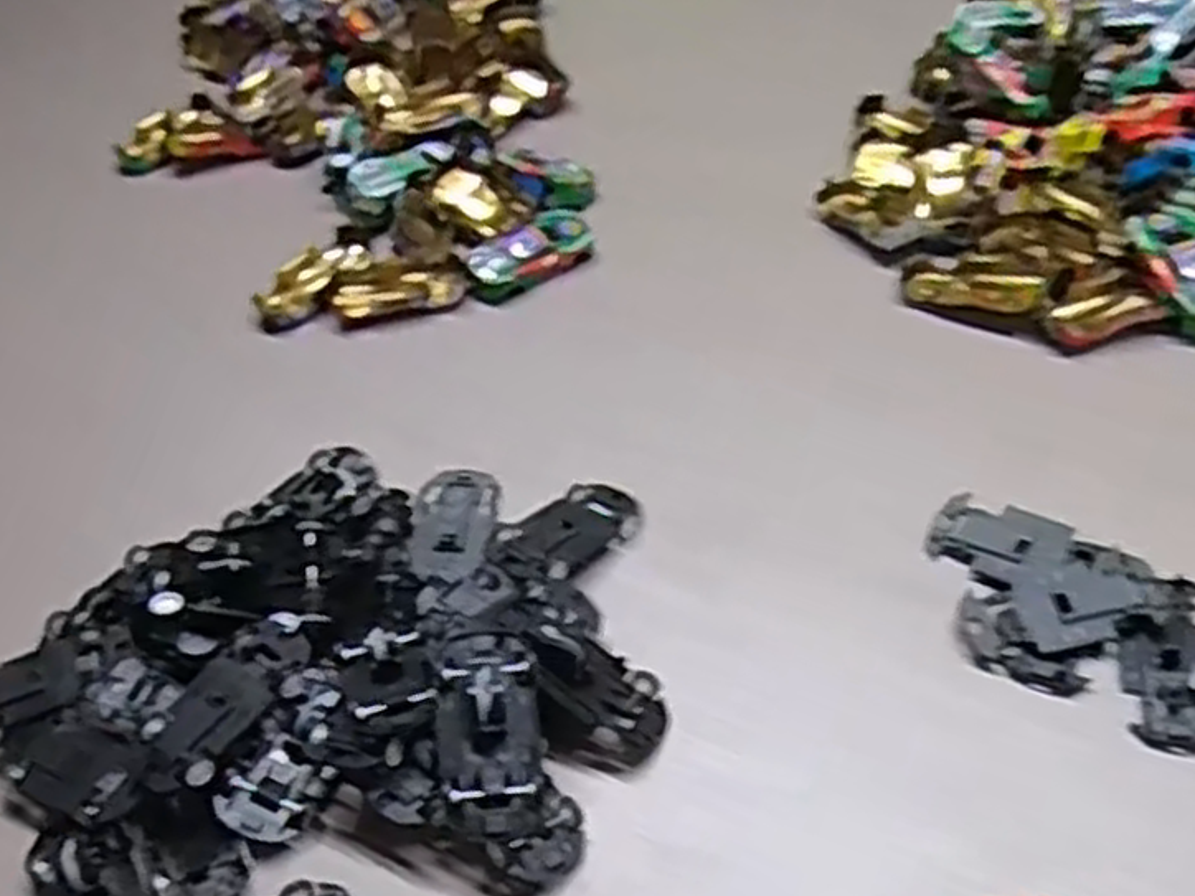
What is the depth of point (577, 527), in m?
0.443
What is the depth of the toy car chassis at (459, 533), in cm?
45.0
